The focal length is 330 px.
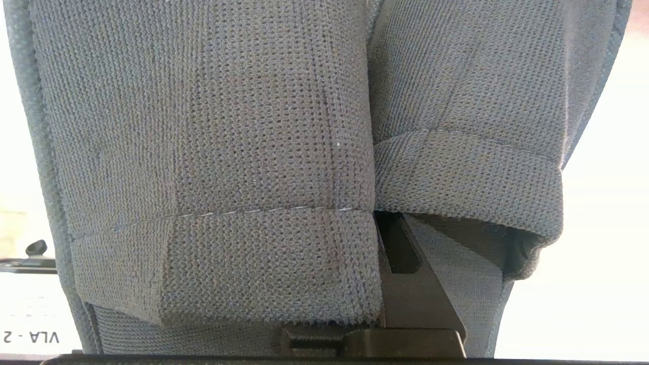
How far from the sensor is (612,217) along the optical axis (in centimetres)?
61.4

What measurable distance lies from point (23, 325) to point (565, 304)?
2.720ft

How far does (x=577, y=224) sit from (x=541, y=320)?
0.638ft

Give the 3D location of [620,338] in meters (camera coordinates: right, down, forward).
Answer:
(0.559, 0.298, 0.608)

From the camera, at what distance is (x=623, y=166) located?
2.024 feet

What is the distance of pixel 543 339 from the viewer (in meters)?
0.607

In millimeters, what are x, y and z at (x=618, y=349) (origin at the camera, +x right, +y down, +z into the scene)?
(553, 316, 607)

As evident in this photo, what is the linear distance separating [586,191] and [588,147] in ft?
0.273

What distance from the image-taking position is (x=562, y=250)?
611mm

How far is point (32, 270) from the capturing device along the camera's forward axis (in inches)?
14.06

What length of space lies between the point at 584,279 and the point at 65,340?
0.819 m

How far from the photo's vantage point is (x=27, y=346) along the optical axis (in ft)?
1.174

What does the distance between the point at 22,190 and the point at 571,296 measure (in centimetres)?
105.3

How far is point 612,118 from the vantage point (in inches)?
24.31

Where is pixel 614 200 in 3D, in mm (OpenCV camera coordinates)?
(553, 37, 615)

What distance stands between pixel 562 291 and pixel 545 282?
3.5cm

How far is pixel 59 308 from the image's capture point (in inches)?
14.07

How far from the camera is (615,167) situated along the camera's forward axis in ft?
2.024
